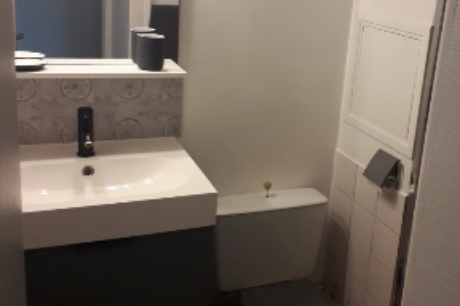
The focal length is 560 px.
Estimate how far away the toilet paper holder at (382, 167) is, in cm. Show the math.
Edges: (365, 167), (399, 187)
Actual size: about 13.9 cm
Size in the image = sqrt((399 - 365)^2 + (187 - 167)^2) = 39 px
Distance = focal length * actual size / size in the image = 560 * 13.9 / 39 = 199.6 cm
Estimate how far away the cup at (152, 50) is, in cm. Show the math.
Edges: (150, 33), (150, 71)
Actual size: about 12.3 cm
Size in the image = 71 - 33 = 38 px
Distance = focal length * actual size / size in the image = 560 * 12.3 / 38 = 181.3 cm
